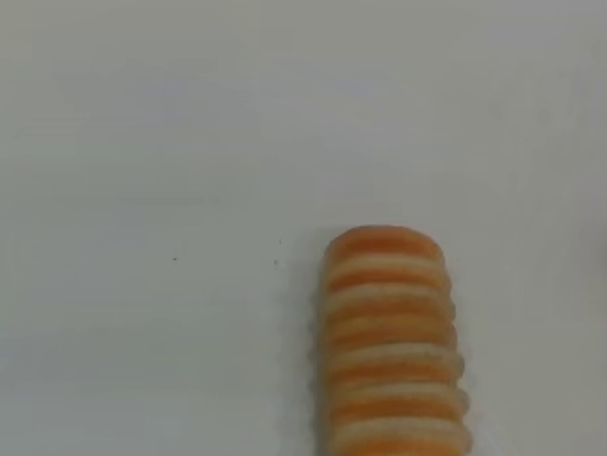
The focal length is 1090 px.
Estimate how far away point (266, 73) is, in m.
0.591
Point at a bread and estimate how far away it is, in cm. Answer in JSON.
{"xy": [392, 382], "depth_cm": 47.5}
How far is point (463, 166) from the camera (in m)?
0.567
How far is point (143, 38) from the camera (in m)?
0.600
